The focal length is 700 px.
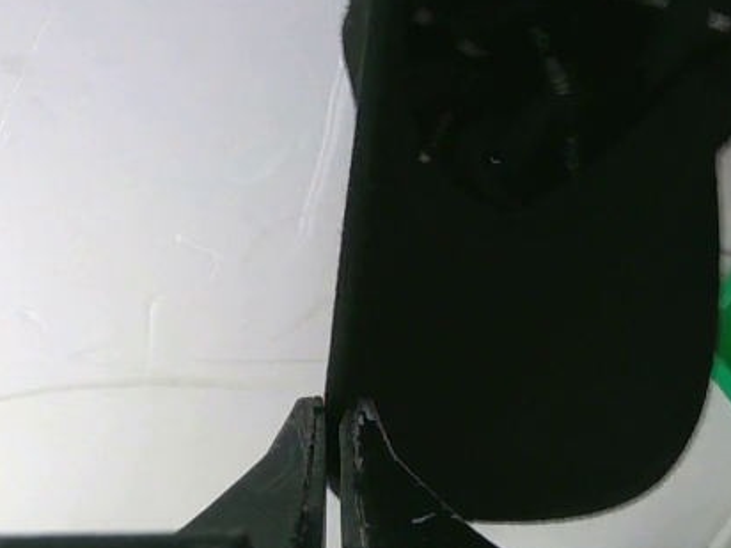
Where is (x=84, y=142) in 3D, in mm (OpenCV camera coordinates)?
(-105, -49, 257)

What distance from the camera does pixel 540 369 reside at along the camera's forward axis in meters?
0.221

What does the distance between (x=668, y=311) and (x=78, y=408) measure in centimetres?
25.1

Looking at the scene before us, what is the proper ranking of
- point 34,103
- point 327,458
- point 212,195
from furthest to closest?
1. point 212,195
2. point 34,103
3. point 327,458

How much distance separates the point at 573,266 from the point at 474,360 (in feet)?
0.180

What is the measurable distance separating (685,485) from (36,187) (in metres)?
0.409

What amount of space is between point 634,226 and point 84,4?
20.6cm

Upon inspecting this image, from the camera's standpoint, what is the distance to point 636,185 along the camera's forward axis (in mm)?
261

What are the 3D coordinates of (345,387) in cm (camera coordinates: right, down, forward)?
(-0.4, 2.2, 13.4)

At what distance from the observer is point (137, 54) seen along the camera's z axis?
0.248 metres

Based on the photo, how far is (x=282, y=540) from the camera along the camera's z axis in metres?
0.071

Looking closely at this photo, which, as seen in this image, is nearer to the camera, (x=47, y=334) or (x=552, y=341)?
(x=552, y=341)

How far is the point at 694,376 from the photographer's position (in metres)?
0.241

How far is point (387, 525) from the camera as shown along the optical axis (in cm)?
7.7

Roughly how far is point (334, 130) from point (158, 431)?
16.6cm

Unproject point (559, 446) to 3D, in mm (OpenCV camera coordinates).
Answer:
(60, 54, 215)

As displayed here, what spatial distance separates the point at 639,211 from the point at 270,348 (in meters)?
0.167

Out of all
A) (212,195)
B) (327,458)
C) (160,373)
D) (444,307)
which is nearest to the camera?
(327,458)

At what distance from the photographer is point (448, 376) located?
0.671 feet

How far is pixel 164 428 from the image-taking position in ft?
1.073

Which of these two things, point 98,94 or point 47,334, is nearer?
point 98,94

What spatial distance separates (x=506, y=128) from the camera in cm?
25.7

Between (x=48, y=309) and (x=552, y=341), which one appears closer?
(x=552, y=341)
